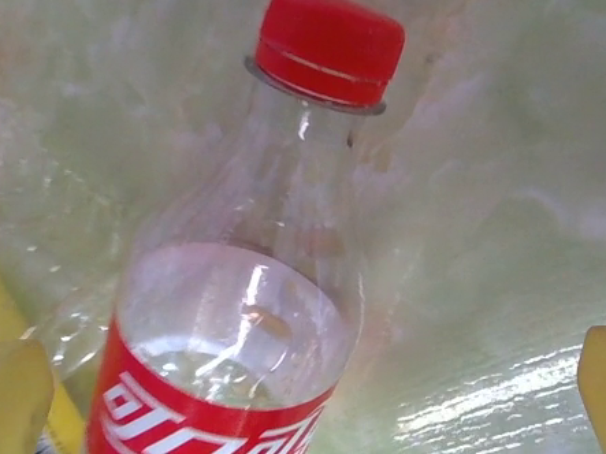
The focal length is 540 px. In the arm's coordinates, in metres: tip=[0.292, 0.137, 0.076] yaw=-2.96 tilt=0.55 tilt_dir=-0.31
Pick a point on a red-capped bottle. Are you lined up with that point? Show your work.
Red-capped bottle: pixel (238, 342)
Where the gripper would land: (421, 243)
Gap right in the image ≈ -0.025 m
Gap up in the image ≈ -0.010 m
Image right, in the arm's axes = (cos(yaw), sin(yaw)) = (cos(-2.96), sin(-2.96)) = (-0.984, -0.181)
Image up, in the arm's axes = (-sin(yaw), cos(yaw)) = (0.181, -0.984)
Move = gap right · image right + gap up · image up = -0.025 · (-0.984, -0.181) + (-0.010) · (0.181, -0.984) = (0.023, 0.014) m
New position = tip + move = (0.292, 0.137) + (0.023, 0.014) = (0.315, 0.151) m
Distance to move = √(0.023² + 0.014²) = 0.027 m
Lined up (within 0.02 m)? 0.027 ≥ 0.02, so no
